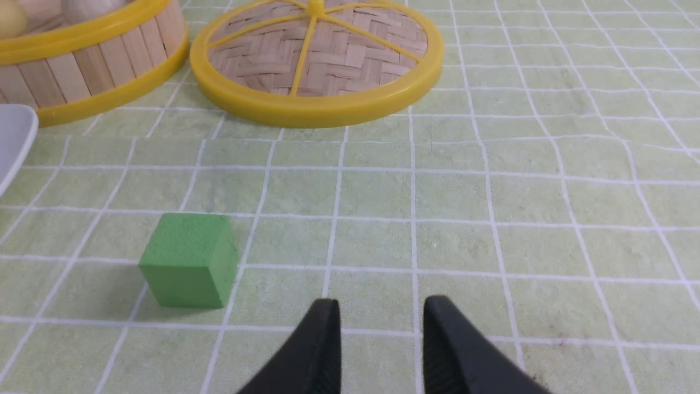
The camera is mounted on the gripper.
Where along the depth axis is pixel <286, 159>, counting from the camera?
Answer:
33.6 centimetres
Where along the depth axis is pixel <473, 272>, counting from the camera?
Answer:
26.9 centimetres
Where along the depth axis is pixel <379, 310>, counting from the camera?
Answer:
25.3 centimetres
Where along the depth axis is pixel <58, 63>, counting from the camera?
Answer:
35.5 centimetres
Where along the depth axis is pixel <210, 156>, counting from the camera?
Answer:
34.0 centimetres
Where along the depth axis is pixel <200, 293>, counting from the camera?
Answer:
24.5 centimetres
For this image, determine the depth of pixel <509, 287>.
Answer:
26.2 centimetres
